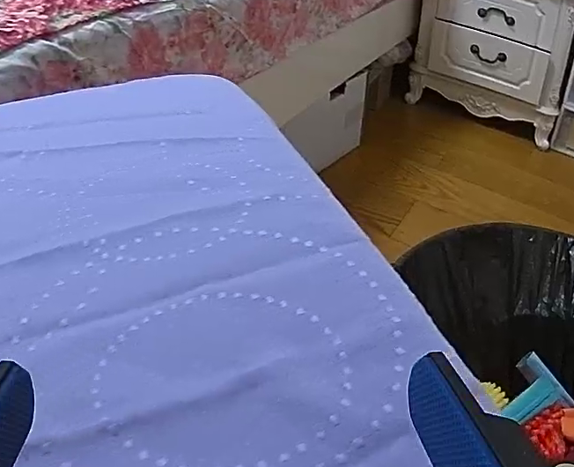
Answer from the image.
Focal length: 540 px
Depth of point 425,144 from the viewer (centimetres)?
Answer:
Point 425,144 sits about 166.8 centimetres away.
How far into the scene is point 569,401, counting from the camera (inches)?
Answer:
I'd estimate 15.5 inches.
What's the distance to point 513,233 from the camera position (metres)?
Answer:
The camera is 0.422 metres from point 513,233.
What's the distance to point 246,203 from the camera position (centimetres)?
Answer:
29.8 centimetres, roughly.
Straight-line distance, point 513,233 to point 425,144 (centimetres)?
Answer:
That's roughly 130.2 centimetres.
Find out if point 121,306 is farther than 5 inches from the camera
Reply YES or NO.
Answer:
YES.
